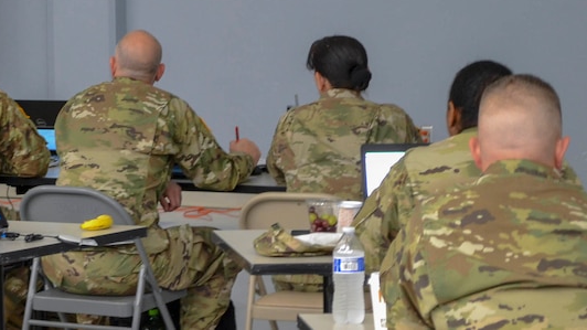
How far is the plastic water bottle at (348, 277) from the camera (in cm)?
464.8
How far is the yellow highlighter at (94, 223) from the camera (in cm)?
613.7
